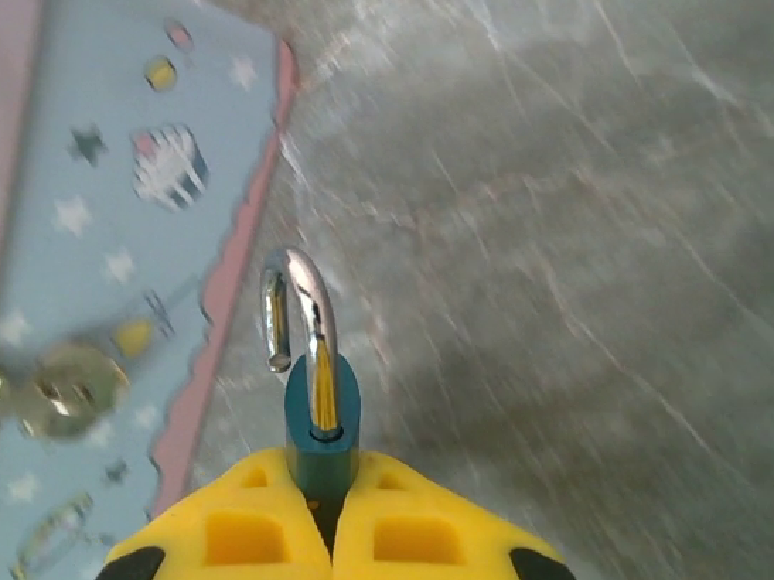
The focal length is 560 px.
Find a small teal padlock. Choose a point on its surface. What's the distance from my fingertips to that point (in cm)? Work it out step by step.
Where the fingertips would meet: at (337, 486), depth ≈ 9.3 cm
Small teal padlock: at (321, 388), depth ≈ 7.6 cm
Ahead = object depth - fingertip depth = 7.6 - 9.3 = -1.7 cm
Right of the fingertips ≈ -0.2 cm
Down from the fingertips ≈ -2.0 cm
Straight-line distance = √(ahead² + right² + down²) = √((-1.7)² + (-0.2)² + (-2.0)²) = 2.6 cm
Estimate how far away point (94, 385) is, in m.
0.117
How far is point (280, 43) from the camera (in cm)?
13.1
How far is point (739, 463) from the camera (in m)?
0.077
